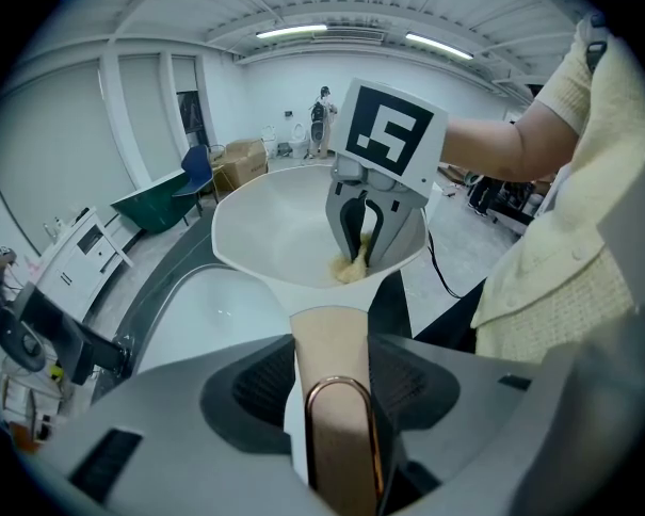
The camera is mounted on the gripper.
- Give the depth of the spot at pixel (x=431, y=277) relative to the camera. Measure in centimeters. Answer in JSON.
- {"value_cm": 118}
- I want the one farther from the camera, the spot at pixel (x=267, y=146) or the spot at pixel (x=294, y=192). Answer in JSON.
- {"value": "spot at pixel (x=267, y=146)"}
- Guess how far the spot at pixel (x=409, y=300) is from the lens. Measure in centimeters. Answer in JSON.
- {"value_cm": 107}
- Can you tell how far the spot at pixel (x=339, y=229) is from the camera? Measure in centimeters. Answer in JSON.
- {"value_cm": 20}
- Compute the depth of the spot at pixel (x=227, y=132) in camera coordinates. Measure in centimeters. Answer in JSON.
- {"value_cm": 280}
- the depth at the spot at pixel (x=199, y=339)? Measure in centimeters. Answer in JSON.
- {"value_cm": 21}
